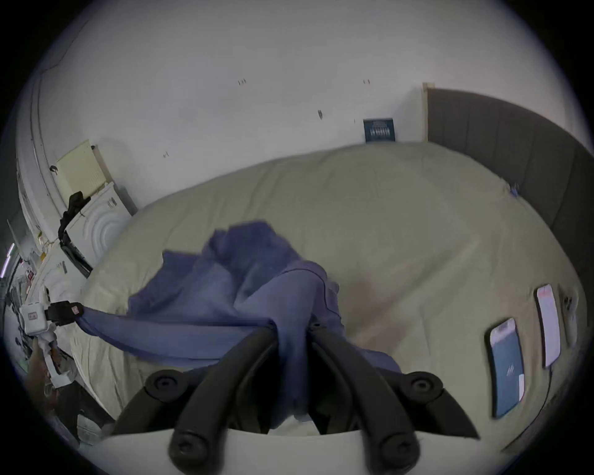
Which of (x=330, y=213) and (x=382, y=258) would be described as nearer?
(x=382, y=258)

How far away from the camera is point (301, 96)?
27.09 inches

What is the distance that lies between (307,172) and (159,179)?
1.10 m

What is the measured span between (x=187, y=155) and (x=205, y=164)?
0.14m

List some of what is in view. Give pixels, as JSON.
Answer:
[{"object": "white appliance", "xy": [96, 224]}, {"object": "dark headboard", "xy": [513, 145]}, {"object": "shirt", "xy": [208, 289]}]

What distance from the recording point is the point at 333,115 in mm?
749

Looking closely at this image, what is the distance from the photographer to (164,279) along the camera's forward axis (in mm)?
308

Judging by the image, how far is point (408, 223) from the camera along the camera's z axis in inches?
11.72

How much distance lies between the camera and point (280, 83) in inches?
25.28

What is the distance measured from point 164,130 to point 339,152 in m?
1.04

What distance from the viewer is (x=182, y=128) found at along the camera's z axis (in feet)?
2.48

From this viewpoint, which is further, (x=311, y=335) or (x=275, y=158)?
(x=275, y=158)

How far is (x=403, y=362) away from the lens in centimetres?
14.9

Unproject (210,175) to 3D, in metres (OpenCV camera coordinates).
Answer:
(-0.541, -0.390, 0.976)

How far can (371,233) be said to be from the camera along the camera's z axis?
30.7cm

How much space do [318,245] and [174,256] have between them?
34.5 centimetres

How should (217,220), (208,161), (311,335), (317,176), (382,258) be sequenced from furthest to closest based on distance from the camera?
(208,161) → (317,176) → (217,220) → (382,258) → (311,335)

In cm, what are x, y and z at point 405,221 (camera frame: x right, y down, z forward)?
(21.3, -3.2, 30.4)
